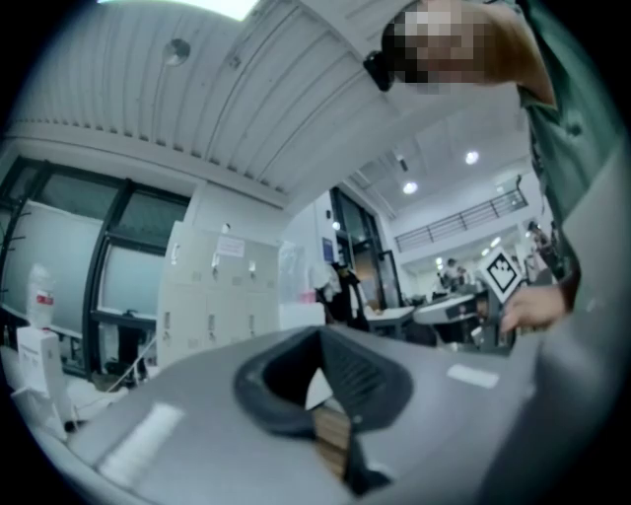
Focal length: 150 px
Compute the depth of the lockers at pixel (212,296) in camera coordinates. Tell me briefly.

Depth: 2.9 feet.

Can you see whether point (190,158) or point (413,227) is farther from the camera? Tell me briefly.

Point (413,227) is the more distant one.

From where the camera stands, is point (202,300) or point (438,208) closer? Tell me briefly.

Point (202,300), I think.

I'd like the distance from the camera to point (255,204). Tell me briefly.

Point (255,204) sits about 6.2 feet away.

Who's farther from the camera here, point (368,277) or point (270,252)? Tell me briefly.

I think point (368,277).

